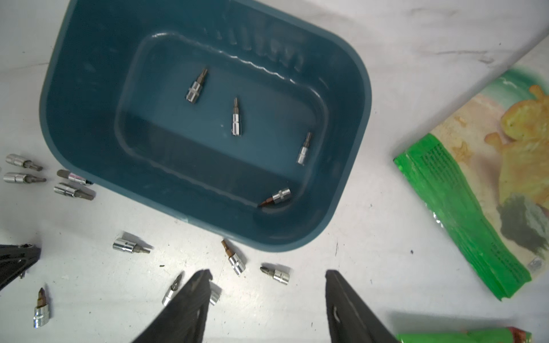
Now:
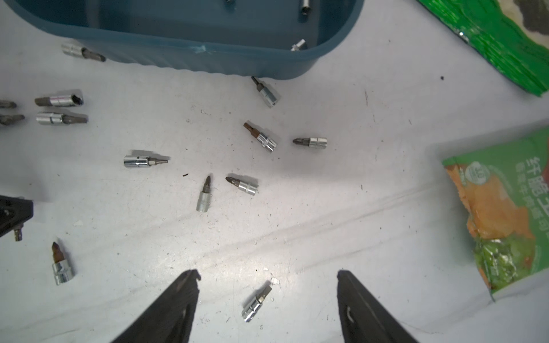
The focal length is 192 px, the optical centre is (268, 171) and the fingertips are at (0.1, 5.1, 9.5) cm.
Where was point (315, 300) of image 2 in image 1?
out of view
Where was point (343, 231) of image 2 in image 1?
out of view
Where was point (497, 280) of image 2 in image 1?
out of view
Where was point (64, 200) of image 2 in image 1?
[59, 254]
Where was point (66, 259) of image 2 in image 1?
[47, 305]
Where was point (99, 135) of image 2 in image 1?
[101, 211]
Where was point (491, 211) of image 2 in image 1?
out of view
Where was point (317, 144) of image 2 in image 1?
[280, 278]
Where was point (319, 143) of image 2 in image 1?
[282, 279]
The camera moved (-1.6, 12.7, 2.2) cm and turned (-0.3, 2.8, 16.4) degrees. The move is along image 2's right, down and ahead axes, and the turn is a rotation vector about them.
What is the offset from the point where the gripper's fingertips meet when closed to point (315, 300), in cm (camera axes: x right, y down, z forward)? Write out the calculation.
Match in image 1: out of view, so can't triangulate
Estimated depth ≈ 20.2 cm
Right of the camera ≈ 4.9 cm
Down from the camera ≈ 12.6 cm
Offset = (right, down, depth) − fingertips = (4.9, 12.6, 20.2) − (0.1, 5.1, 9.5) = (4.8, 7.5, 10.7) cm
Is that point where the fingertips would close? no
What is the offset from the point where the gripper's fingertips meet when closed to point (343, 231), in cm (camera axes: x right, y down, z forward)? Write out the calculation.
Match in image 1: out of view, so can't triangulate
Estimated depth ≈ 20.2 cm
Right of the camera ≈ 7.9 cm
Down from the camera ≈ 5.9 cm
Offset = (right, down, depth) − fingertips = (7.9, 5.9, 20.2) − (0.1, 5.1, 9.5) = (7.8, 0.8, 10.7) cm
Is that point where the fingertips would close? no
